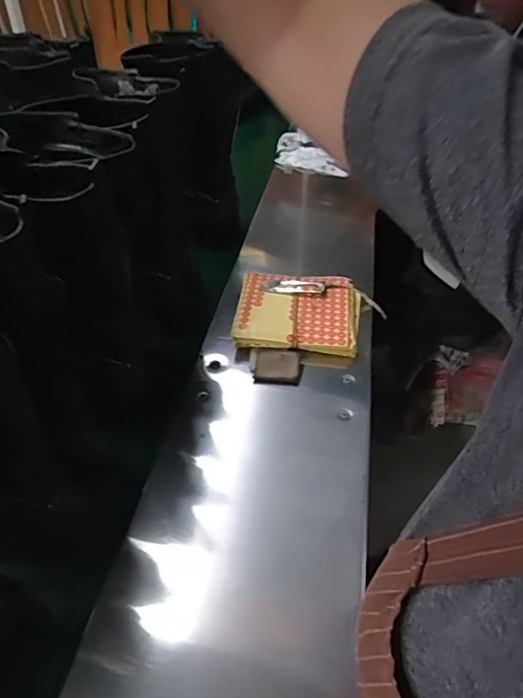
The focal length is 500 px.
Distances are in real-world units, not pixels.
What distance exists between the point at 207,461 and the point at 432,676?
74.3 centimetres

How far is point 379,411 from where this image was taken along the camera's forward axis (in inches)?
55.45

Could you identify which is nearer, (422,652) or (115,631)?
(422,652)

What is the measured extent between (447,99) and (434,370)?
1.20 metres

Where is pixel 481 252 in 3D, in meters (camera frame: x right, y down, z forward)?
(0.103, -0.045, 0.234)

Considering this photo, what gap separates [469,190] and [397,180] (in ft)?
0.12

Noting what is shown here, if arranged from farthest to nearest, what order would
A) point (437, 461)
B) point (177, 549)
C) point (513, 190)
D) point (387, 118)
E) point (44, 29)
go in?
point (44, 29) → point (437, 461) → point (177, 549) → point (387, 118) → point (513, 190)

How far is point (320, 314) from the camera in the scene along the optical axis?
750mm

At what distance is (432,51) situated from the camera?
22.4 centimetres

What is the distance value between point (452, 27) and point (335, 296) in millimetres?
558

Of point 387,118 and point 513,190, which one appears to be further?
point 387,118

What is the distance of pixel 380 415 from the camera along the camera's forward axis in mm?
1405

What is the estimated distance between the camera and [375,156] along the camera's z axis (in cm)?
24.8

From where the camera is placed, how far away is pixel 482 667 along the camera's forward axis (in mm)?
219

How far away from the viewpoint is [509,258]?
0.724ft

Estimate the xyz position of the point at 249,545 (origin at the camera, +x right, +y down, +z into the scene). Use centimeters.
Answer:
(-2.2, 34.2, 86.9)

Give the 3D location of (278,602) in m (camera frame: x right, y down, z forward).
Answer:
(0.029, 0.435, 0.859)

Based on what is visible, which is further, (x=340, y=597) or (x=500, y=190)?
(x=340, y=597)

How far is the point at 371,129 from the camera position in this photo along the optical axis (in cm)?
24.1

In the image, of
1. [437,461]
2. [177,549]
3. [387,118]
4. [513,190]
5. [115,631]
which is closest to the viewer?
[513,190]

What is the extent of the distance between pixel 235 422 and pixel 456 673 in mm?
791

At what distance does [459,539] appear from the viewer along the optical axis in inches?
9.84

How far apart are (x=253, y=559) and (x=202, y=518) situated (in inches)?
4.42
